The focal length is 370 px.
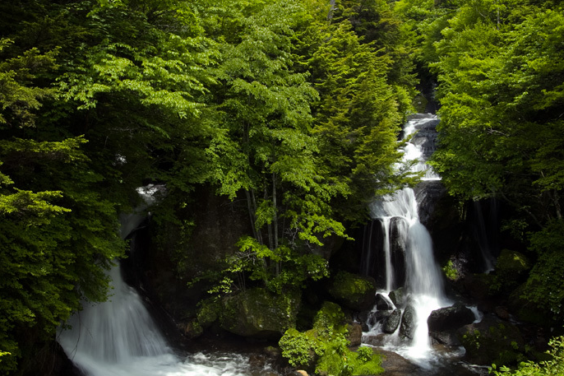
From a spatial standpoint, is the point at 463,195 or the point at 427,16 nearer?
the point at 463,195

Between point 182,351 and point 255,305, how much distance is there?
9.42 ft

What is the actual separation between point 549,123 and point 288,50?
9479 millimetres

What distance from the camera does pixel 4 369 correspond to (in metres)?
6.30

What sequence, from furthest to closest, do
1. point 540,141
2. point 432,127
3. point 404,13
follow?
point 404,13
point 432,127
point 540,141

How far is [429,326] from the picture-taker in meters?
14.3

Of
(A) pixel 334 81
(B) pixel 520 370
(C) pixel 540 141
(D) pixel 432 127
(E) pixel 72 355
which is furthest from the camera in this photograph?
(D) pixel 432 127

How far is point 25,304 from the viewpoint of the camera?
268 inches

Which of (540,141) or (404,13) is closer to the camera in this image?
(540,141)

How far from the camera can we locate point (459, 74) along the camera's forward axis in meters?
17.0

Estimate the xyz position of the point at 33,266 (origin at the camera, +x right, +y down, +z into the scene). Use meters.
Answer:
(-4.40, 1.38, 6.45)

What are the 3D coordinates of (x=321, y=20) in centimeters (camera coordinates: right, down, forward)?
(211, -894, 1985)

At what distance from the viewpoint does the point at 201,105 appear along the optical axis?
951 centimetres

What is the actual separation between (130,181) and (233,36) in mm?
7441

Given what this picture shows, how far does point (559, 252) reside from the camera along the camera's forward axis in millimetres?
12095

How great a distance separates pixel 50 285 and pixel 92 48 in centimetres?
534

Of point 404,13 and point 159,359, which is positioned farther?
point 404,13

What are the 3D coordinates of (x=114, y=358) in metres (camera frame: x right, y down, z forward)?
(-5.11, 5.18, 11.36)

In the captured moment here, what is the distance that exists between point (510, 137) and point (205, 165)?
34.5ft

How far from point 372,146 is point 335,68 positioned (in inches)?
169

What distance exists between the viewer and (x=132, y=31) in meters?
9.75

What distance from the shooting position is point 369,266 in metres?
16.8

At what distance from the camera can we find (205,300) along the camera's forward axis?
44.7 feet
